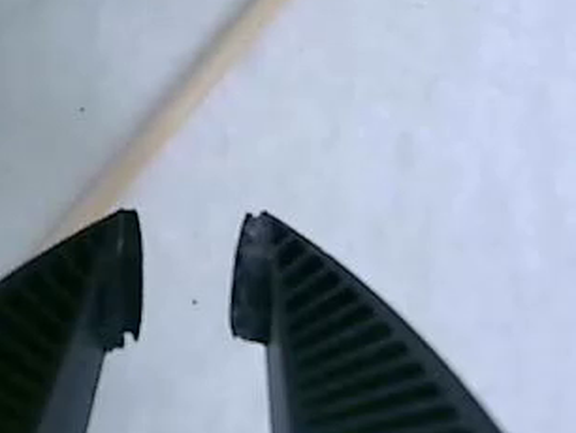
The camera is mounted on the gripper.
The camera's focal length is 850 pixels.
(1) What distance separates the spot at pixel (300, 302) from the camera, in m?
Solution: around 0.116m
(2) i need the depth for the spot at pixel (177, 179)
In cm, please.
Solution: around 17.0cm
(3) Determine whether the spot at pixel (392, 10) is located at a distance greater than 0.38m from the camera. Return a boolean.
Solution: false
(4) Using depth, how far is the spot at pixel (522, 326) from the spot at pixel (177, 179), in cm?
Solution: around 7.6cm
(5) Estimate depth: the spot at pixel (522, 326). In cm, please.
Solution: around 18.1cm
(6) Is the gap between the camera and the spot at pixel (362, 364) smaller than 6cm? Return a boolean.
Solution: false
